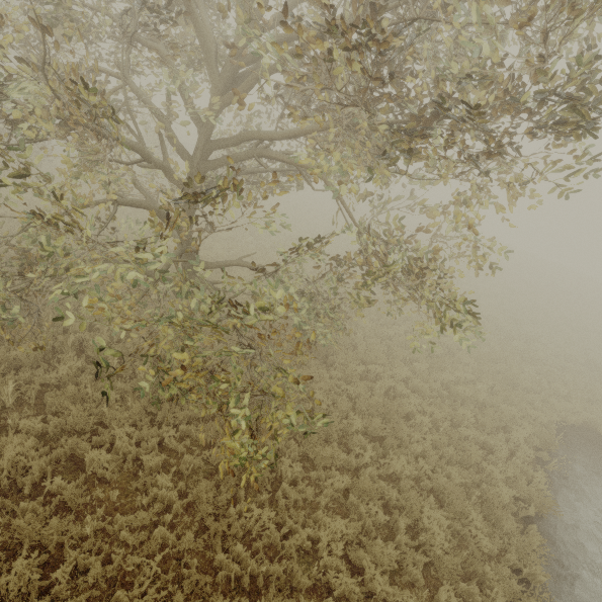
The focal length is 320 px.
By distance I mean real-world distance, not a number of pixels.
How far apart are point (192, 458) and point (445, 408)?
7.36 metres

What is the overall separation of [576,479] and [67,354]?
580 inches

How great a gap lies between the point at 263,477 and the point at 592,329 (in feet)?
85.3

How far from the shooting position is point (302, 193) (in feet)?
103

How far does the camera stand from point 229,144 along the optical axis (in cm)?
643

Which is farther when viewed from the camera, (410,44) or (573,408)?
(573,408)

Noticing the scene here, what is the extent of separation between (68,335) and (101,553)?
193 inches

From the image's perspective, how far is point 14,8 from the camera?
330 cm

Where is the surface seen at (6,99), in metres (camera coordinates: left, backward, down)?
(3.93, -4.26, -2.68)

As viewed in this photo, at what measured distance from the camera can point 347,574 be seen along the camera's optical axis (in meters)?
5.54

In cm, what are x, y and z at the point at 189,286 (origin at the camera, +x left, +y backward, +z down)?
(180, -518, -23)

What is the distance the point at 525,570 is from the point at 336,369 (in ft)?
20.0

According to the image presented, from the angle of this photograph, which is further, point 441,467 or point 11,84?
point 441,467

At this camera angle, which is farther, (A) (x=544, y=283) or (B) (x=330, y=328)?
(A) (x=544, y=283)

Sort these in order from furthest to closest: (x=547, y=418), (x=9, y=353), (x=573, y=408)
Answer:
(x=573, y=408) > (x=547, y=418) > (x=9, y=353)

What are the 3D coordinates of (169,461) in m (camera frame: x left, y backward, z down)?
(2.71, -6.51, 3.30)

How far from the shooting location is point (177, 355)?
3.95 metres

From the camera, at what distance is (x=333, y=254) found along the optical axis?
19.6 metres

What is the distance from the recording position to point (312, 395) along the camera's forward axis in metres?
3.65

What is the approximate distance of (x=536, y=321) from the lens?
67.0ft

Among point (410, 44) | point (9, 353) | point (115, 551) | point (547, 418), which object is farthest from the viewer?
point (547, 418)

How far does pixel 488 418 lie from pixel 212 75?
11523 millimetres

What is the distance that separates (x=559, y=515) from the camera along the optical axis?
339 inches
